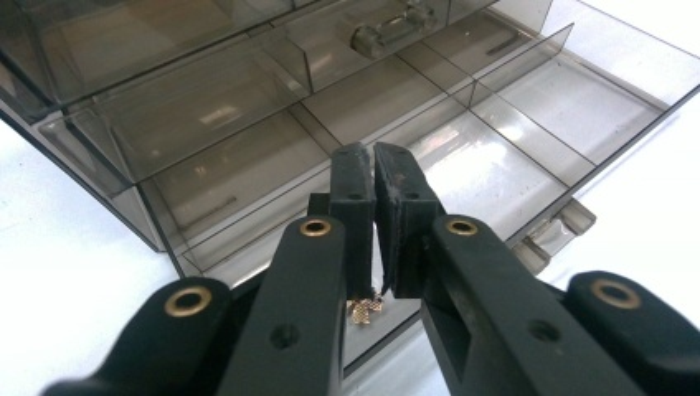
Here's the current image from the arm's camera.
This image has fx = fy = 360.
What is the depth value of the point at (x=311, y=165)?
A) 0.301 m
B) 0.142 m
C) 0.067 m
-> A) 0.301 m
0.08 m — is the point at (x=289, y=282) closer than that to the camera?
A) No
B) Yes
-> B) Yes
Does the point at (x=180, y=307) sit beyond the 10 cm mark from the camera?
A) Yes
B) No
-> B) No
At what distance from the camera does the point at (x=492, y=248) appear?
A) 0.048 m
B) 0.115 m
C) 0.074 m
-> C) 0.074 m
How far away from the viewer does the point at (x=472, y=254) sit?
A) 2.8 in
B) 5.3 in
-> A) 2.8 in
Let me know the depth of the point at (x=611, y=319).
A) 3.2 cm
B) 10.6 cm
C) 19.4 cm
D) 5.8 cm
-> D) 5.8 cm
